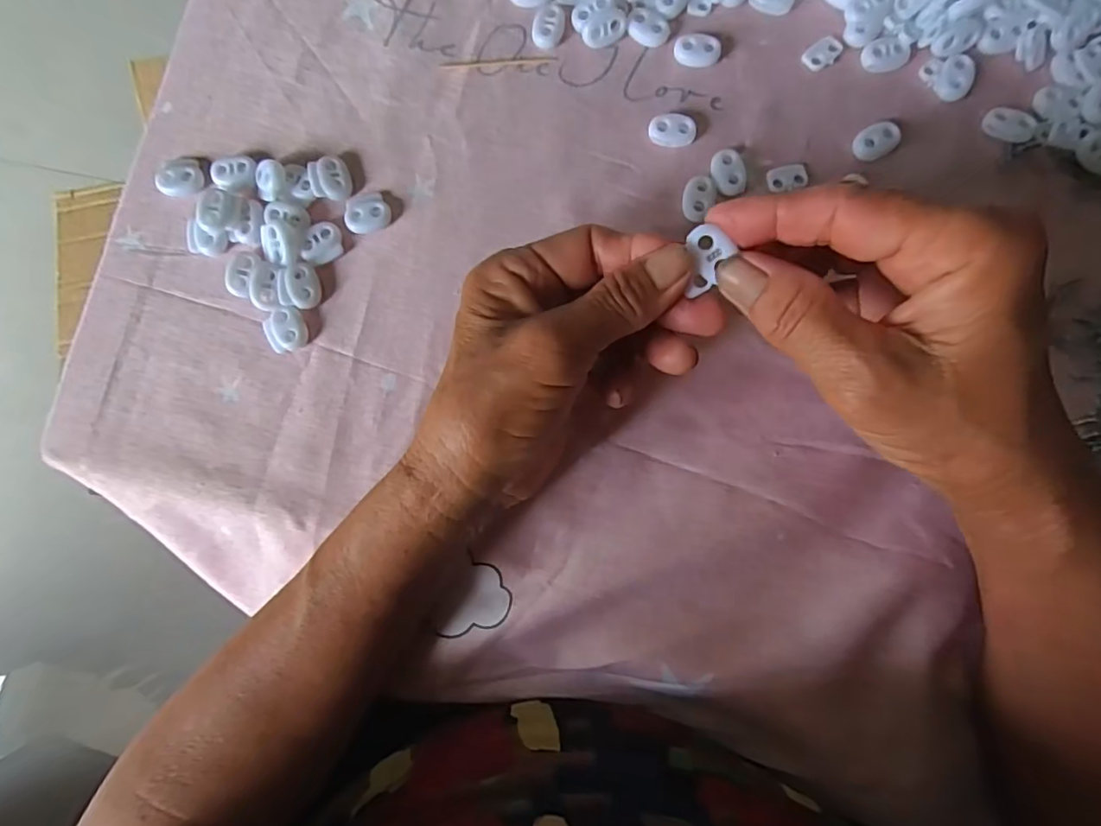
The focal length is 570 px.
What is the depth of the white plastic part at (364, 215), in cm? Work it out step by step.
Opposite edges: (343, 213), (392, 213)
Actual size ≈ 2.4 cm
Apparent size = 392 - 343 = 49 px
Depth = focal length * actual size / apparent size = 570 * 2.4 / 49 = 27.9 cm
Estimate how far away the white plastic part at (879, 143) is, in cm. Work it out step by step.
Opposite edges: (852, 153), (900, 129)
Actual size ≈ 2.5 cm
Apparent size = sqrt((900 - 852)^2 + (153 - 129)^2) = 54 px
Depth = focal length * actual size / apparent size = 570 * 2.5 / 54 = 26.4 cm
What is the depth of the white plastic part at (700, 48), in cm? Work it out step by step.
Opposite edges: (672, 50), (721, 50)
Actual size ≈ 2.4 cm
Apparent size = 721 - 672 = 49 px
Depth = focal length * actual size / apparent size = 570 * 2.4 / 49 = 27.9 cm
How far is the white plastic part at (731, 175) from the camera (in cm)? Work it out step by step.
Opposite edges: (728, 148), (728, 197)
Actual size ≈ 2.4 cm
Apparent size = 197 - 148 = 49 px
Depth = focal length * actual size / apparent size = 570 * 2.4 / 49 = 27.9 cm
